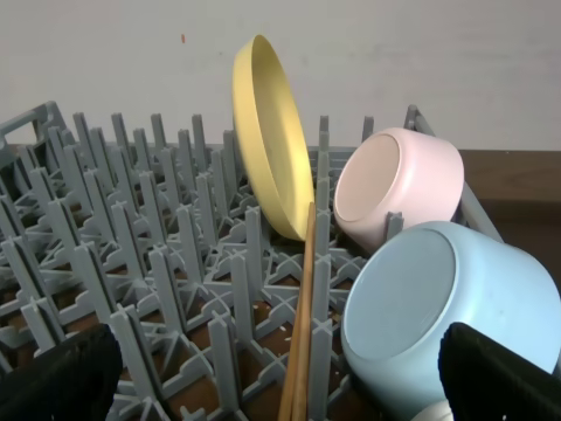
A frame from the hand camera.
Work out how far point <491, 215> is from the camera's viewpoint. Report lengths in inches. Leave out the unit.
17.3

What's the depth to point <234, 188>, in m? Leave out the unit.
0.449

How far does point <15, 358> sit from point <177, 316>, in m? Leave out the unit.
0.129

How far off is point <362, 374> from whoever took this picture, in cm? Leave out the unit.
19.5

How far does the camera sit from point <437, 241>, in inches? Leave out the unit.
7.9

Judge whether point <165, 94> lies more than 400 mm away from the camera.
yes

